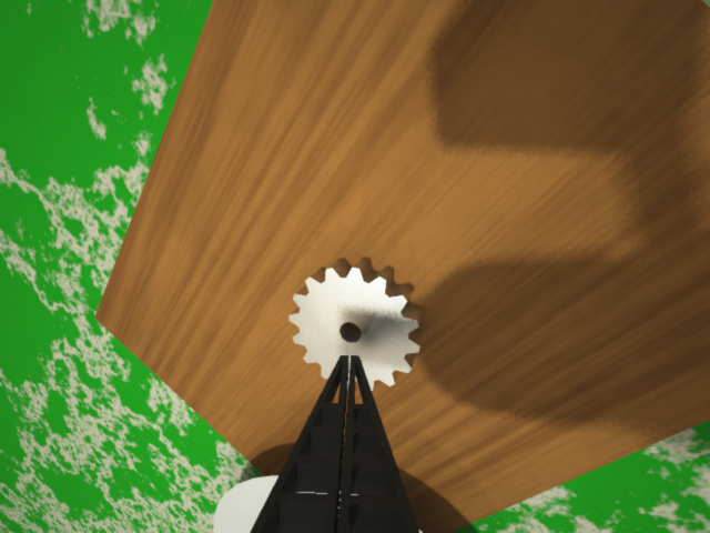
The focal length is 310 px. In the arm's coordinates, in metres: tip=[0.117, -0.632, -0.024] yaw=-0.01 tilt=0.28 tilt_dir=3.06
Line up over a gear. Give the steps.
Gear: pixel (359, 309)
Going straight down, the gripper lands at: (356, 350)
Error right in the picture ≈ 0.002 m
Error up in the picture ≈ 0.019 m
Picture right, in the arm's axes = (cos(yaw), sin(yaw)) = (cos(-0.01), sin(-0.01)) = (1.000, -0.010)
Picture up, in the arm's axes = (-sin(yaw), cos(yaw)) = (0.010, 1.000)
Move = error right * picture right + error up * picture up = 0.002 * (1.000, -0.010) + 0.019 * (0.010, 1.000) = (0.002, 0.019) m
Goal = tip + move = (0.117, -0.632) + (0.002, 0.019) = (0.119, -0.613) m
Length of the move = sqrt(0.002^2 + 0.019^2) = 0.019 m
Already lined up (within 0.02 m)? 0.019 < 0.02, so yes
